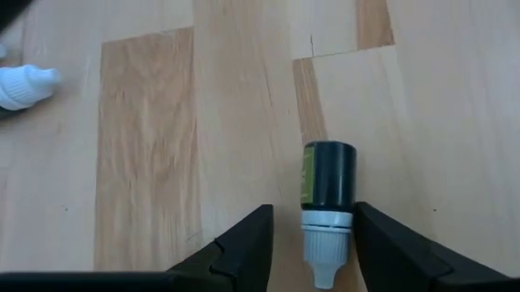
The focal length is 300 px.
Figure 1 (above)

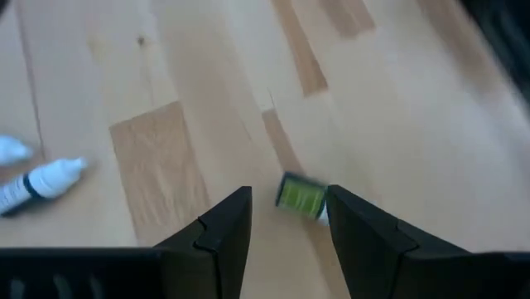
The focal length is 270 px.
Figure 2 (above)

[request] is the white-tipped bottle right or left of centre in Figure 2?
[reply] left
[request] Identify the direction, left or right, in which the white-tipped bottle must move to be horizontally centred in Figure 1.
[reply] right
